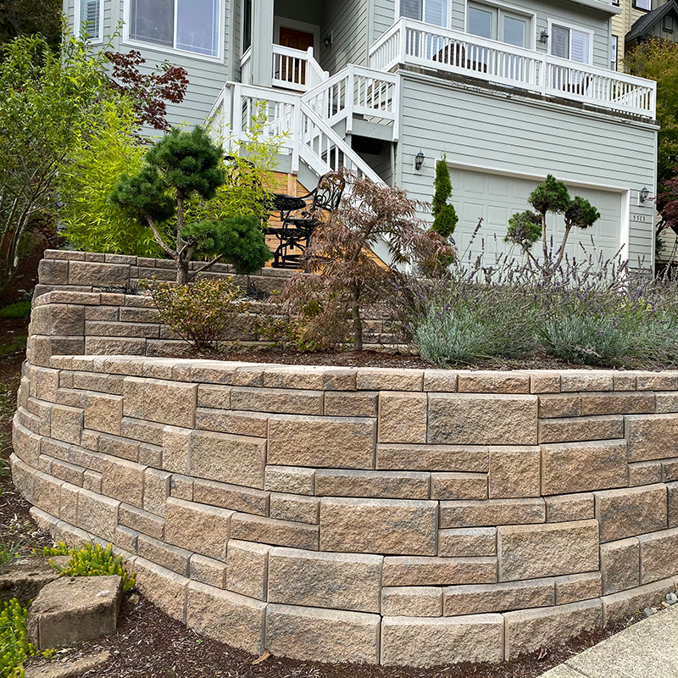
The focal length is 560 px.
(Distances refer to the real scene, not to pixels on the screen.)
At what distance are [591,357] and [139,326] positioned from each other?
2.80 meters

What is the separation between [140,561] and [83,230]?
3572 millimetres

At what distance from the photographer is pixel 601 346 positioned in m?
3.07

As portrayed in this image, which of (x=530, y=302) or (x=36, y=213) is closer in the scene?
(x=530, y=302)

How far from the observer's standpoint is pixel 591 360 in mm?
3088

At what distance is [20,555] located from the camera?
298cm

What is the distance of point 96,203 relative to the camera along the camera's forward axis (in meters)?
4.87

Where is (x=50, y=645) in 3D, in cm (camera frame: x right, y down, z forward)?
(-123, 131, 238)

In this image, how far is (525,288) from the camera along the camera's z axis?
357 cm

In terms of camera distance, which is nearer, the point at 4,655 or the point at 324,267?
the point at 4,655

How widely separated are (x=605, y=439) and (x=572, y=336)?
0.76 metres

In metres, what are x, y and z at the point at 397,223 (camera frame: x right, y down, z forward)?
(0.35, -0.68, 3.28)

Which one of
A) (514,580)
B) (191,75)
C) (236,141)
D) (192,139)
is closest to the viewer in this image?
(514,580)

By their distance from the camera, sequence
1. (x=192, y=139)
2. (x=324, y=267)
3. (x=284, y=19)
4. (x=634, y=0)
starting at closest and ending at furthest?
(x=324, y=267)
(x=192, y=139)
(x=284, y=19)
(x=634, y=0)

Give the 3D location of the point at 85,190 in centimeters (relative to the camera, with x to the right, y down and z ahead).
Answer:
(-223, -131, 491)

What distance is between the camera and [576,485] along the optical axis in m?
2.41

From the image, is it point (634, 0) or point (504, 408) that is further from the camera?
point (634, 0)

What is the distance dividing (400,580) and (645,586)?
125 cm

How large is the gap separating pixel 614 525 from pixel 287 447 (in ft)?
4.93

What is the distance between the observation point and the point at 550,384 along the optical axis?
2395 mm

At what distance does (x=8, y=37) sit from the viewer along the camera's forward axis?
32.7ft

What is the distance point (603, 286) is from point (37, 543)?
393 centimetres

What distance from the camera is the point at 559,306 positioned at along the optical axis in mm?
3320
